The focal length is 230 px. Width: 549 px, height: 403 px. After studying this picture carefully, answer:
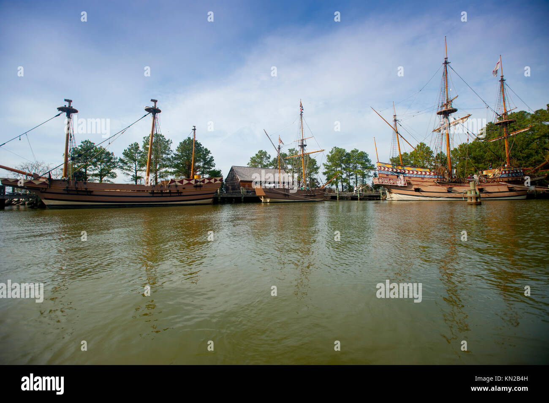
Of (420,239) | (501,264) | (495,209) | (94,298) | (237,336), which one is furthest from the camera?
(495,209)

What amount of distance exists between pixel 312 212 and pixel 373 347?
73.8 ft

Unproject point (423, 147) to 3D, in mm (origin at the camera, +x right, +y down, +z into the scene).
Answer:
(40729, -14790, 63344)

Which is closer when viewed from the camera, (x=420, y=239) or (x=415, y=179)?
(x=420, y=239)

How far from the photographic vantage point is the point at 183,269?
21.9ft

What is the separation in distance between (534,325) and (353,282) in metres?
2.89

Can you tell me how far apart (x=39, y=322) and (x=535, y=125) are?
239 ft

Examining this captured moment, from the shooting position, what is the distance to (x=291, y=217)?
20.8m

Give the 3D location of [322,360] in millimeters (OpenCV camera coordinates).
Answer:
(621, 2040, 2975)

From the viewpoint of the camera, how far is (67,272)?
6391 mm

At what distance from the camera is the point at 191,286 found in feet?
17.9

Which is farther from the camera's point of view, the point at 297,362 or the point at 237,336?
the point at 237,336

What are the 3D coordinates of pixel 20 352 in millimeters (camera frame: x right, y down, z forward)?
(-3546, 2101, 3227)

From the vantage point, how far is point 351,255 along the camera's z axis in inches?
311

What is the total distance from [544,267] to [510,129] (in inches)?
2687

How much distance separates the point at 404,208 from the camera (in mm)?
27844

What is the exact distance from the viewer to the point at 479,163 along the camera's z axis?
53.5 meters

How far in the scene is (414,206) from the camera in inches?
1260

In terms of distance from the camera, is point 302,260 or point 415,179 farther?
point 415,179

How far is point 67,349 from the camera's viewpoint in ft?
10.7

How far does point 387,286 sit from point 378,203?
43259 mm

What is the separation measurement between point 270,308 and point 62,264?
7.04m

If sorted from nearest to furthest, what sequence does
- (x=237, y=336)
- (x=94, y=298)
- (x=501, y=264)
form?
1. (x=237, y=336)
2. (x=94, y=298)
3. (x=501, y=264)
